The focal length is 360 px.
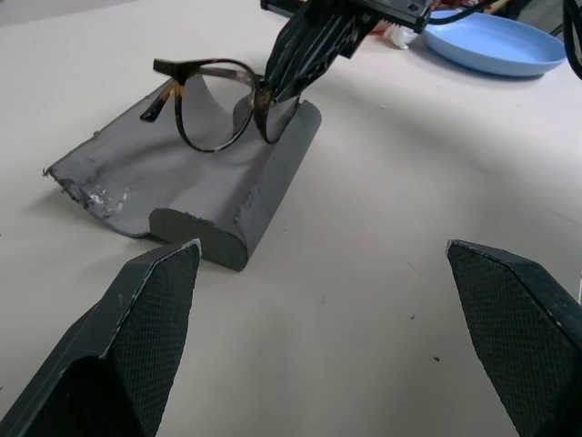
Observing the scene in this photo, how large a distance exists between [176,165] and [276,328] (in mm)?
146

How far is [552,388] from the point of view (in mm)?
62

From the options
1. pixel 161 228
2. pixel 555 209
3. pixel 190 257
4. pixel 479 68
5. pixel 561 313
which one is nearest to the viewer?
pixel 561 313

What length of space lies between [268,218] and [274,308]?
53 mm

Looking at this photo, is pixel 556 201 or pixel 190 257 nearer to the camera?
pixel 190 257

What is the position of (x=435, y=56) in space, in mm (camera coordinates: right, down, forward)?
(195, -221, 480)

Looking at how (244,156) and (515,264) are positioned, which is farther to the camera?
(244,156)

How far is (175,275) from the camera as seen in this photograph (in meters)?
0.084

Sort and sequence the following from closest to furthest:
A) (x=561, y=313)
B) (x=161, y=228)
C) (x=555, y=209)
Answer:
(x=561, y=313) → (x=161, y=228) → (x=555, y=209)

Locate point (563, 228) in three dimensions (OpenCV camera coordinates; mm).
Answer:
(192, 6, 249)

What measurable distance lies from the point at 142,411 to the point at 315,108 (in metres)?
0.249

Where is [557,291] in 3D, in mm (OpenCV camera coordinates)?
(51, 13, 67)

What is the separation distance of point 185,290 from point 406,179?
22.0 cm

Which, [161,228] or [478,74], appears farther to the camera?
[478,74]

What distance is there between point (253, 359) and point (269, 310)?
0.027 metres

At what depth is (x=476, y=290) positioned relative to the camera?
0.288 ft

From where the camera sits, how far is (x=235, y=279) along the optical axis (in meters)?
0.195

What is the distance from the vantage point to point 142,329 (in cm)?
6.6

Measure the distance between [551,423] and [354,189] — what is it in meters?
0.205

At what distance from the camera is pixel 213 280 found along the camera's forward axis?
0.636ft

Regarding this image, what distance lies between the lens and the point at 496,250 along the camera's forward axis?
86mm

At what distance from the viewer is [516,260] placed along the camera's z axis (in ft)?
0.252

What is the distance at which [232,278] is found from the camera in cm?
19.6
